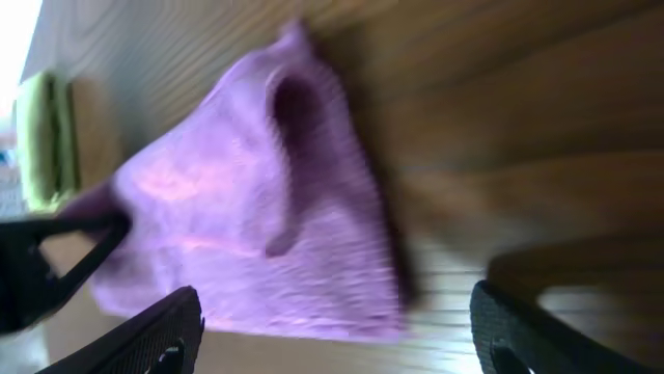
To approach the green cloth near (45, 126), should a gripper at the image's centre head right or left in the picture? -> left
Is the green cloth near (45, 126) less or more of a hazard to an arm working on the right side of the view than to one on the left? -> less
